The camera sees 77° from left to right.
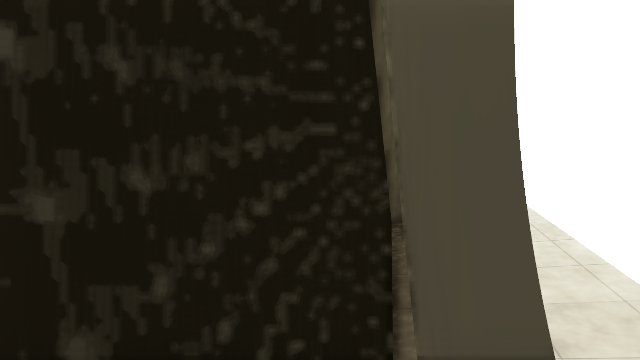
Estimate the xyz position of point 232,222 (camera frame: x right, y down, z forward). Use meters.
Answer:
(-0.039, 0.019, 0.180)

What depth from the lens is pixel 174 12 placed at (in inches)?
5.81

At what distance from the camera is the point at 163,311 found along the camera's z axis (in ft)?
0.404

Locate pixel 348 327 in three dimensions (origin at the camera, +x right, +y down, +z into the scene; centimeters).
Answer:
(3.4, 17.6, 47.7)

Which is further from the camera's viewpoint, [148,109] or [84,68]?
[148,109]

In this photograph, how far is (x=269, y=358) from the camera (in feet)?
0.685

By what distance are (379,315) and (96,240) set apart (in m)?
0.939

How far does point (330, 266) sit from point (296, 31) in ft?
0.742

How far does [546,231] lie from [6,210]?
271.7cm

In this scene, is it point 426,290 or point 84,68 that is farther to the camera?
point 426,290

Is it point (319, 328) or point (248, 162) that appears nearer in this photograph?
point (248, 162)

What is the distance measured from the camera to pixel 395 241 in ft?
8.376

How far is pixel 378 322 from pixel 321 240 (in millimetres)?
620

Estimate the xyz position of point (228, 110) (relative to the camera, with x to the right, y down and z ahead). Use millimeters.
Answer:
(-43, -33, 188)

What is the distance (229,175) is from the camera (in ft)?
0.596

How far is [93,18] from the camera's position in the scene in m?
0.106

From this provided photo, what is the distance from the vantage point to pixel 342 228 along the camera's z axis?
50.8 centimetres

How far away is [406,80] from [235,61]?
0.112 meters

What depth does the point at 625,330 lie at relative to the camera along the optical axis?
52.97 inches

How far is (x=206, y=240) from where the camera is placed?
0.155 meters

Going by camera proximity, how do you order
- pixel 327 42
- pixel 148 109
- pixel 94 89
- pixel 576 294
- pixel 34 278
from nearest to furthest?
1. pixel 34 278
2. pixel 94 89
3. pixel 148 109
4. pixel 327 42
5. pixel 576 294

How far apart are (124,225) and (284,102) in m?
0.194

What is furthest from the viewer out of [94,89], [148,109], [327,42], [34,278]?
[327,42]
